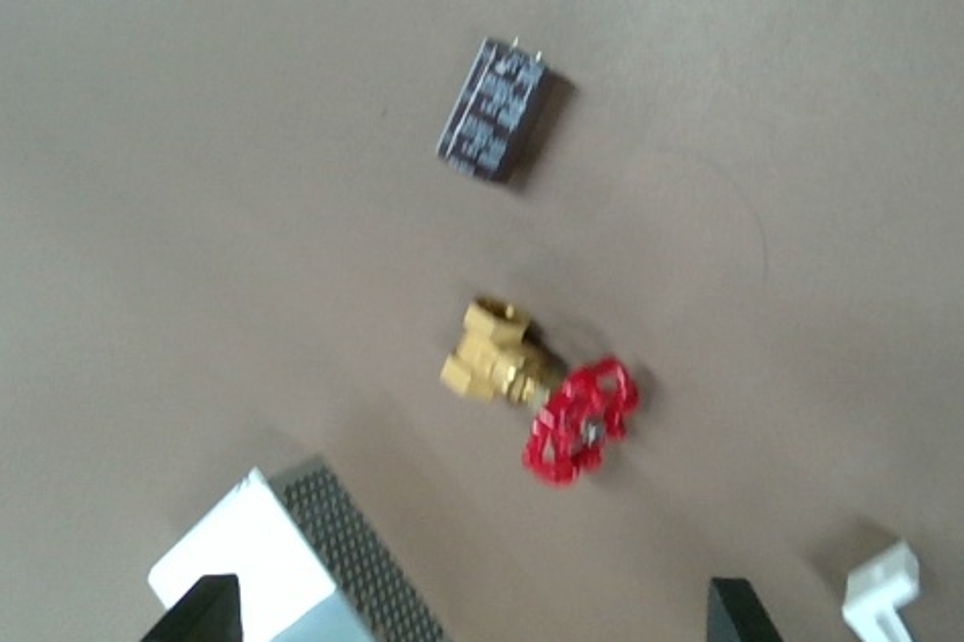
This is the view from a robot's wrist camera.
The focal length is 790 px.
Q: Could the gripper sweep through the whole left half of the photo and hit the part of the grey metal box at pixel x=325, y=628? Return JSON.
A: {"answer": "yes"}
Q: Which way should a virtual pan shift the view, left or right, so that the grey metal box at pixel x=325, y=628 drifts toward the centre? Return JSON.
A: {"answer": "left"}
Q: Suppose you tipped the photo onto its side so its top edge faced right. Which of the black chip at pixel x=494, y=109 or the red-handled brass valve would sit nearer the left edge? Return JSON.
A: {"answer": "the red-handled brass valve"}
